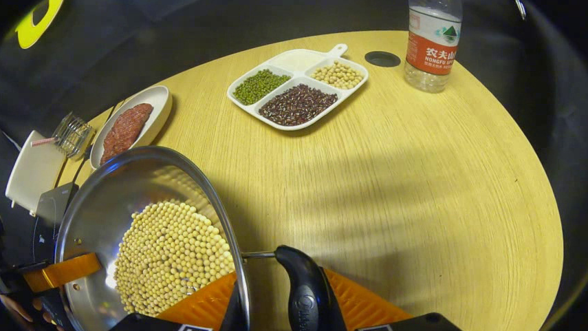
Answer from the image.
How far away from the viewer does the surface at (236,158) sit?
23.5cm
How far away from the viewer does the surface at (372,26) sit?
36.8cm
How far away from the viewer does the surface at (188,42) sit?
37.7cm
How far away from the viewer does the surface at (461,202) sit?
15.0cm
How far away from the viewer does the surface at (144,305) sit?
14.3cm
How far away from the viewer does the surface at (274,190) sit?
20.0cm
